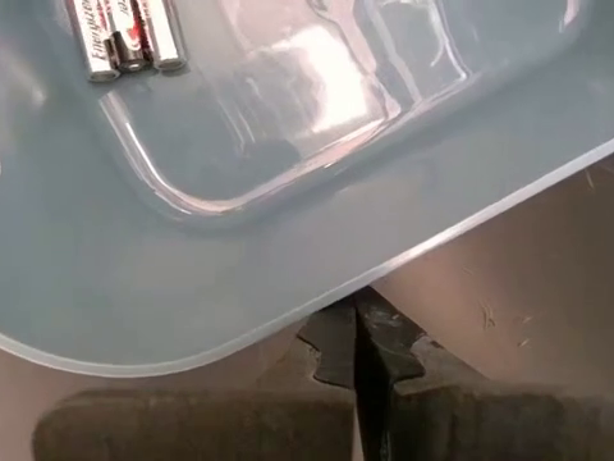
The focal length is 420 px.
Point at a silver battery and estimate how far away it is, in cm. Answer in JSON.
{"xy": [173, 56], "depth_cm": 17.8}
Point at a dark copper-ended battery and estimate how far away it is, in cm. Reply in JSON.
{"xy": [127, 50], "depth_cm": 17.8}
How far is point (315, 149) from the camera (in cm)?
19.4
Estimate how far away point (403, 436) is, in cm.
6.0
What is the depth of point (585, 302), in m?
0.212
